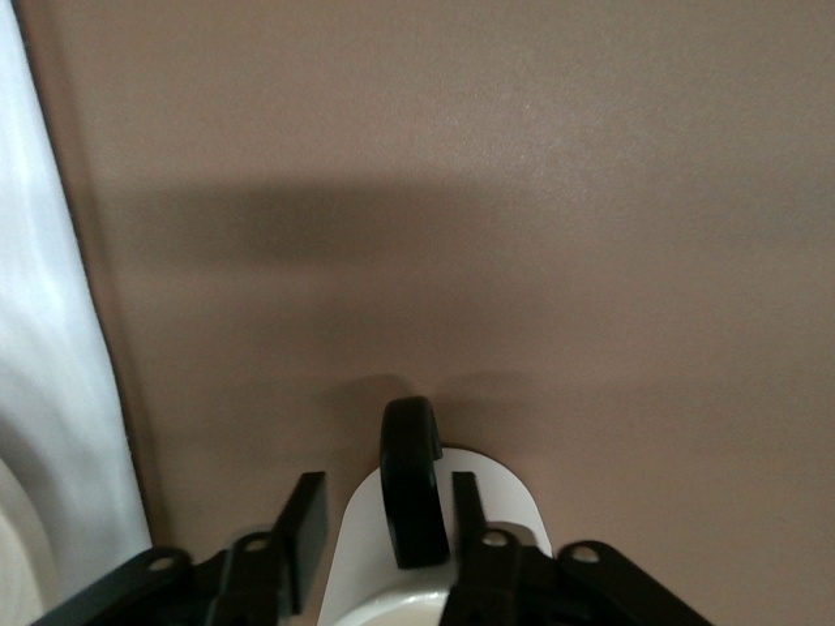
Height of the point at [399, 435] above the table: 5.3 cm
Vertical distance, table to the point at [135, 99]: 0.0 cm
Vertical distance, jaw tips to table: 5.2 cm
